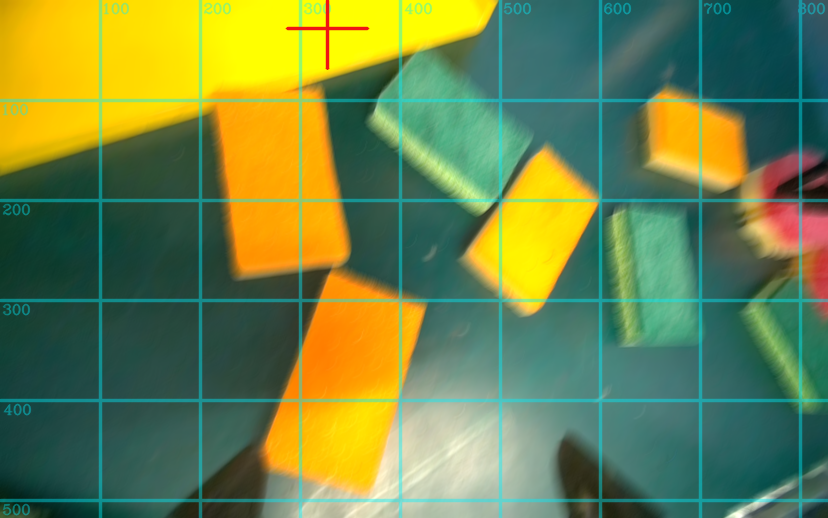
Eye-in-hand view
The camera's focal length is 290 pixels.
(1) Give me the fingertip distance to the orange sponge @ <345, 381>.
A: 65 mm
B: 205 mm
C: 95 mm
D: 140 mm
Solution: C: 95 mm
